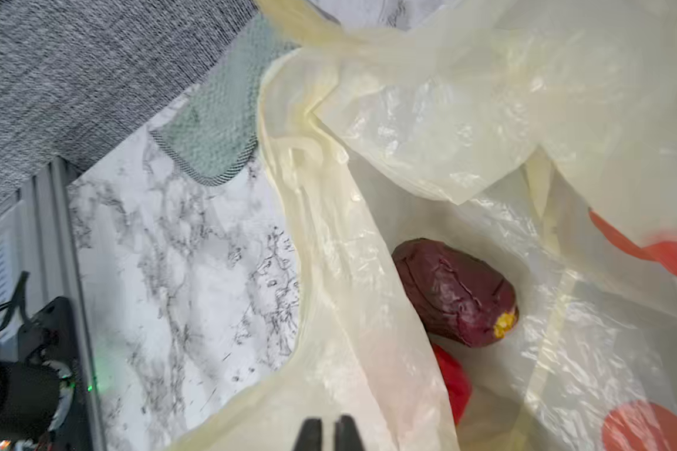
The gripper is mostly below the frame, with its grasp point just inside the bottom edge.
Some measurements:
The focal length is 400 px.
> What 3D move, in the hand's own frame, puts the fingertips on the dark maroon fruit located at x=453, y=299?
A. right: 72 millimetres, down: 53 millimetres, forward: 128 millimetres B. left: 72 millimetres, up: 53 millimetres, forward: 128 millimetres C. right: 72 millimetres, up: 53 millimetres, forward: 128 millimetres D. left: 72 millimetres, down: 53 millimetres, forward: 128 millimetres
A.
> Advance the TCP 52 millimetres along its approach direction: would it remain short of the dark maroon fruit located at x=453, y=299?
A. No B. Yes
B.
